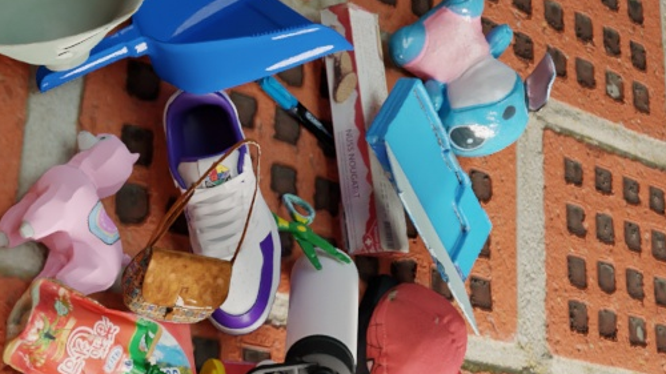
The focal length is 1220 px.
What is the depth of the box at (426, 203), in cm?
130.5
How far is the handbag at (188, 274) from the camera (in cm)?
104.7
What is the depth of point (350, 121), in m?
1.299
